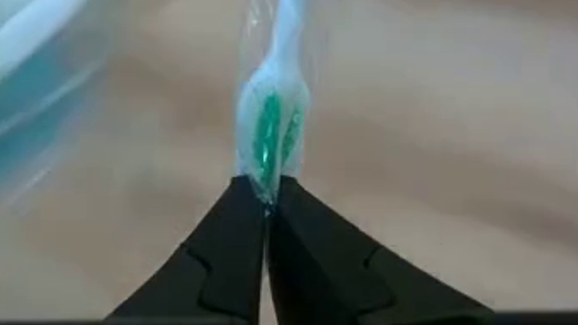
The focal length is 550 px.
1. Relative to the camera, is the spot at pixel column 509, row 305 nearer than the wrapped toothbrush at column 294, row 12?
No
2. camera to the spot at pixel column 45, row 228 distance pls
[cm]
32.1 centimeters
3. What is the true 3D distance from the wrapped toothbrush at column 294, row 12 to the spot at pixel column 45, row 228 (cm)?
21.4 centimeters
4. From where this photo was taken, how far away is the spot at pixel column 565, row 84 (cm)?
18.6 centimeters
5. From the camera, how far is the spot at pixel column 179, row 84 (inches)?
9.3 inches
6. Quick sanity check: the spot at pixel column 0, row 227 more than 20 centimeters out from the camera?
Yes
